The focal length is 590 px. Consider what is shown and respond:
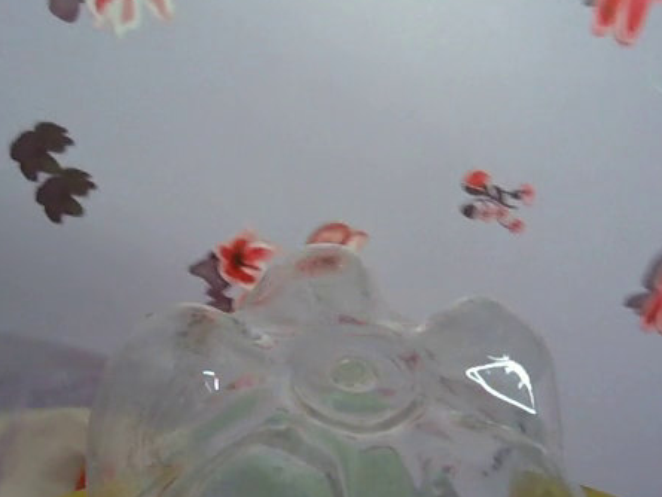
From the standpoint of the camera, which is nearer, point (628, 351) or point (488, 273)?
point (488, 273)

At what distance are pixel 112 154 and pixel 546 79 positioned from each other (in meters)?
0.31

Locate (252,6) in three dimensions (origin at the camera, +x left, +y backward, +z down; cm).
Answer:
(4.9, -37.4, -15.1)

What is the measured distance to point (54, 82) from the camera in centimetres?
36.7

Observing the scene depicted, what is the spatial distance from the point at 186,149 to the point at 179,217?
0.05m

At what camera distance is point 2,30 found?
350 mm

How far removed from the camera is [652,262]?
52.1 centimetres

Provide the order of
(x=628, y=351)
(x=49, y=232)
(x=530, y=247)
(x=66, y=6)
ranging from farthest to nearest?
(x=628, y=351)
(x=530, y=247)
(x=49, y=232)
(x=66, y=6)

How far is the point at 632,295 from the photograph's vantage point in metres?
0.53

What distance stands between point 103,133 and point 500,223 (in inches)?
11.96

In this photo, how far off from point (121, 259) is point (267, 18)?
0.19 m

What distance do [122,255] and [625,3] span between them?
0.40 meters

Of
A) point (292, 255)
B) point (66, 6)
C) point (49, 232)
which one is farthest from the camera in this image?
point (292, 255)

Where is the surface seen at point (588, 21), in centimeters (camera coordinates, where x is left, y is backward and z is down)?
(-18.1, -42.1, -16.0)

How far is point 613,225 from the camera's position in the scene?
49.6cm

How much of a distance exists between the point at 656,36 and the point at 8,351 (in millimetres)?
531

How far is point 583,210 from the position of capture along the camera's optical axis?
1.588 ft

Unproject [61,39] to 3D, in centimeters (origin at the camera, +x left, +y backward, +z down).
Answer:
(16.3, -35.9, -12.6)

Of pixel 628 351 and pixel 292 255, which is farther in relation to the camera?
pixel 628 351

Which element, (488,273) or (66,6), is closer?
(66,6)

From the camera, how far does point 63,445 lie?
0.35m

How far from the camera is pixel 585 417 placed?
0.59 m

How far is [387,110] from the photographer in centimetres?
41.8
